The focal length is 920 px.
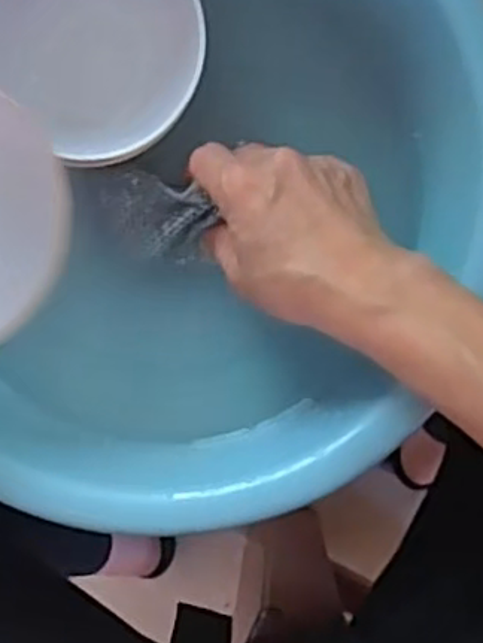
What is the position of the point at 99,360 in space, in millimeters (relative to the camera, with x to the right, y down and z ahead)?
(-82, 22, 526)

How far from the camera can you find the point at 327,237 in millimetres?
392

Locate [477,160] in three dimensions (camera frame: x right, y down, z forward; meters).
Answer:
(0.101, -0.070, 0.403)

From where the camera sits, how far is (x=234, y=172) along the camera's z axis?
417 millimetres

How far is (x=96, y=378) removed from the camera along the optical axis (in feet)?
1.731

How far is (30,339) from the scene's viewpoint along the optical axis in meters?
0.514

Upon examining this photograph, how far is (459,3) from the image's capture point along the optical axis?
1.315 feet

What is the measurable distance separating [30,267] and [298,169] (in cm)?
12.8

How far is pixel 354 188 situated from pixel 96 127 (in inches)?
6.18

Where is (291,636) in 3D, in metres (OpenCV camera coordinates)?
(0.025, 0.160, 0.477)

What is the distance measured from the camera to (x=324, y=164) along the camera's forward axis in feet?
1.394

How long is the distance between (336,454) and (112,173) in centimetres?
18.9

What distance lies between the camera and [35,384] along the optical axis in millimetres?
520

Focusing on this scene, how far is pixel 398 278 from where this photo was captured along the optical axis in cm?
38.0

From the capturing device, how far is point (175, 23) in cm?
47.7
